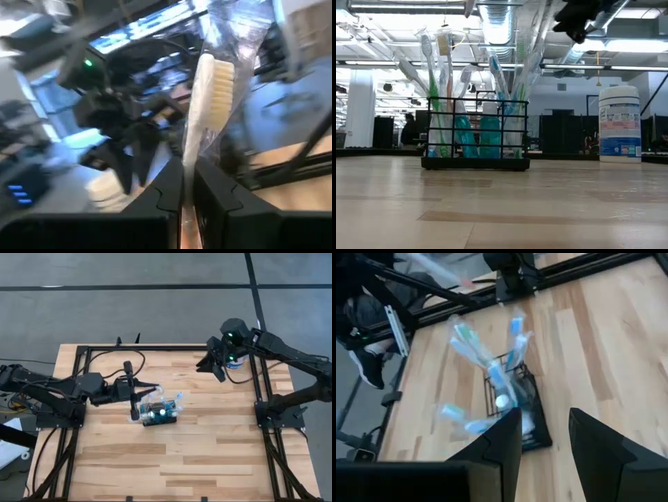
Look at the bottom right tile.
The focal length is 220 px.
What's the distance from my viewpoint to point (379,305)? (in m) 1.35 m
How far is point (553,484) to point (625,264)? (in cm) 57 cm
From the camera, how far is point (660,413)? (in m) 0.35 m
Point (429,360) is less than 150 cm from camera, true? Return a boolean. true
